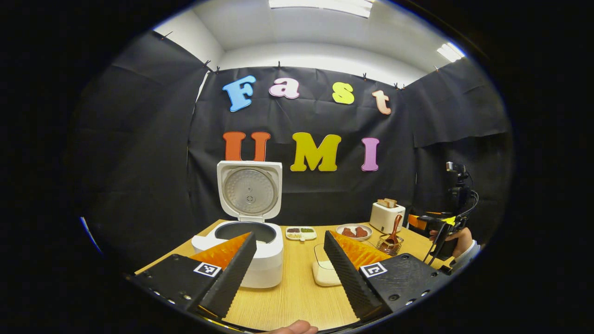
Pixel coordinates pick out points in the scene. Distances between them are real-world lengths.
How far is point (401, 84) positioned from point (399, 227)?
1594 mm

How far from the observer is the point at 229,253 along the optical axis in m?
0.094

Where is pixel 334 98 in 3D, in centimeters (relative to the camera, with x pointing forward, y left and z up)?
(96.9, -28.9, 60.9)

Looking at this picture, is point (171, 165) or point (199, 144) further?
point (199, 144)

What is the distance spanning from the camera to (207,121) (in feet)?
2.856

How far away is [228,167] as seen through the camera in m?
0.470

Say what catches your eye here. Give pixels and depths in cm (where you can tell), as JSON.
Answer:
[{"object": "wooden table", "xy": [297, 297]}, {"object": "pale shallow rice container", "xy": [323, 273], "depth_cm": 32.7}, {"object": "white rice cooker", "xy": [267, 265], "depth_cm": 25.2}]

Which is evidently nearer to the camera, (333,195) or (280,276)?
(280,276)

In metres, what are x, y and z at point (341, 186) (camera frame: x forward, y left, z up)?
(0.996, -0.314, -0.135)

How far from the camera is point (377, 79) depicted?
1.026 metres

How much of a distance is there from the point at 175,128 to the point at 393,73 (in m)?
2.127

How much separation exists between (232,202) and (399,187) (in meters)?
1.148

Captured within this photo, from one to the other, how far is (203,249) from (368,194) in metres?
1.075

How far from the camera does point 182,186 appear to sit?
2.546 ft

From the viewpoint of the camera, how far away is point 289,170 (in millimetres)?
974

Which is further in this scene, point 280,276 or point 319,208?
point 319,208

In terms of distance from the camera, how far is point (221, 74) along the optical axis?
87.5 cm

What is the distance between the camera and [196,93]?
2.554ft
